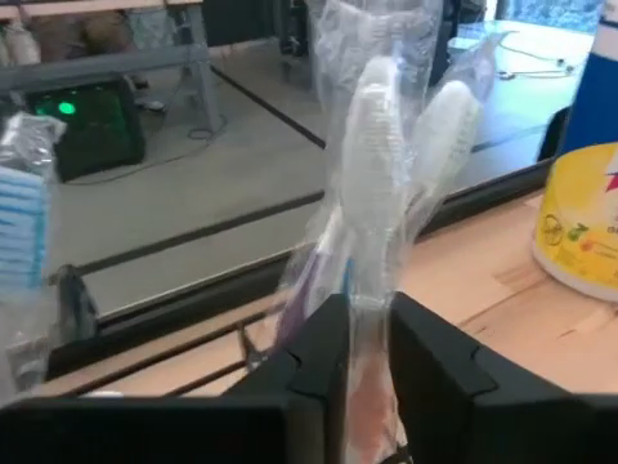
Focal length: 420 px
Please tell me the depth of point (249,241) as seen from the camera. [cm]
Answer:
189.8
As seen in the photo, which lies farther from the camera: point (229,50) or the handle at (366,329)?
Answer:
point (229,50)
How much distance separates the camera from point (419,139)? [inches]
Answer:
4.3
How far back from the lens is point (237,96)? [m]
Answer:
3.690
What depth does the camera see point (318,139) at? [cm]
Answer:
284.0
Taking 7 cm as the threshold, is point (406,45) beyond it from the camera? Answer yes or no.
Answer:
yes
